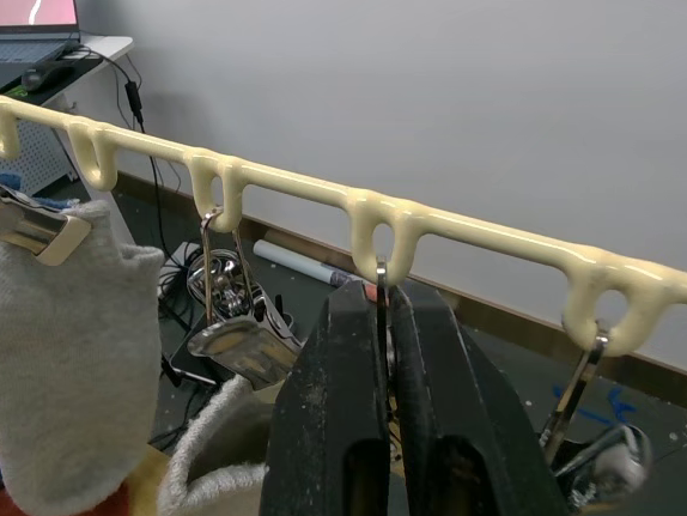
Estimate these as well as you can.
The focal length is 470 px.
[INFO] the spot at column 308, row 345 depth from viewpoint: 3 in
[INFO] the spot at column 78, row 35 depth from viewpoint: 36 in
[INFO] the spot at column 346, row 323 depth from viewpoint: 3 in
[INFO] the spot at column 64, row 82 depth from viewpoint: 33 in
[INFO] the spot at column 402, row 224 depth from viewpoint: 4 in
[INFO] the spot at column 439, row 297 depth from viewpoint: 3 in
